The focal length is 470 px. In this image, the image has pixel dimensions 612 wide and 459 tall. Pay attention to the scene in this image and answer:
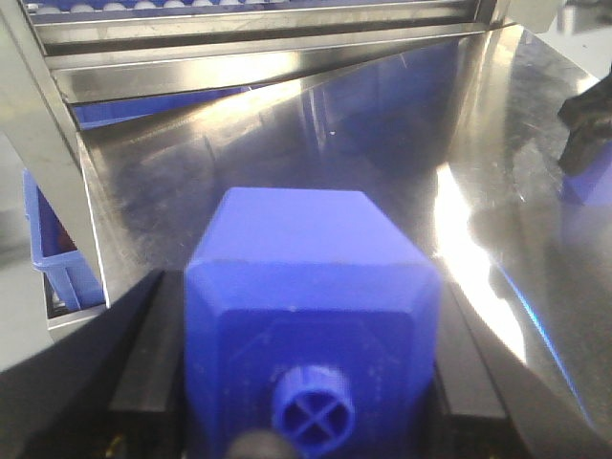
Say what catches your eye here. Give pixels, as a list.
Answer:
- white roller track (201, 3)

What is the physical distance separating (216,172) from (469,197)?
0.24m

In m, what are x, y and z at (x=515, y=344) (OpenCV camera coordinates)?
(0.163, 0.099, 0.345)

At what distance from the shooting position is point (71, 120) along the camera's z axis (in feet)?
1.58

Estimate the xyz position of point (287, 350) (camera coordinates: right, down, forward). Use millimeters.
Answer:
(-1, 23, 75)

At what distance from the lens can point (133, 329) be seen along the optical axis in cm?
8.9

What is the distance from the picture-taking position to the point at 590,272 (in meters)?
0.39

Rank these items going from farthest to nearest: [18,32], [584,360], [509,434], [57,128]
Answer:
[57,128], [18,32], [584,360], [509,434]

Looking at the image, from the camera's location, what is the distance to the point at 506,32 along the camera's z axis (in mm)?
651

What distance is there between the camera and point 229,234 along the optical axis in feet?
0.30

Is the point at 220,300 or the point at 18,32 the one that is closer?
the point at 220,300

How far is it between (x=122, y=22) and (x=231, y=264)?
1.608ft

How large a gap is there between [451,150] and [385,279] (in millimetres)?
444

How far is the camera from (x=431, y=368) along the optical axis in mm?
82

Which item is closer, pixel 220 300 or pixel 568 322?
pixel 220 300

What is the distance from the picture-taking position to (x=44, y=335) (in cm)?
117.1

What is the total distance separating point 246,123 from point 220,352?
1.513 feet

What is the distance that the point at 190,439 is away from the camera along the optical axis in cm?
8.3
